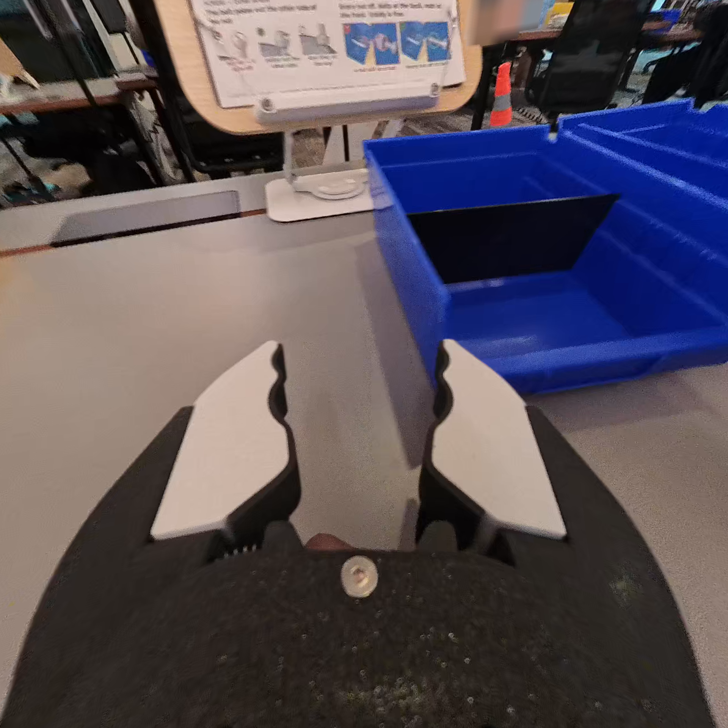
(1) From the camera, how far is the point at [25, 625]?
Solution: 153 mm
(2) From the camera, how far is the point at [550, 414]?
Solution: 220 mm
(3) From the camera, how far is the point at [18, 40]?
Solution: 1772 mm
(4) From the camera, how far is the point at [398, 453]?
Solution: 205 mm
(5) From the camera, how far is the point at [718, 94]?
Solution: 2306 mm
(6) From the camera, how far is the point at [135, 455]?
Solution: 210 mm
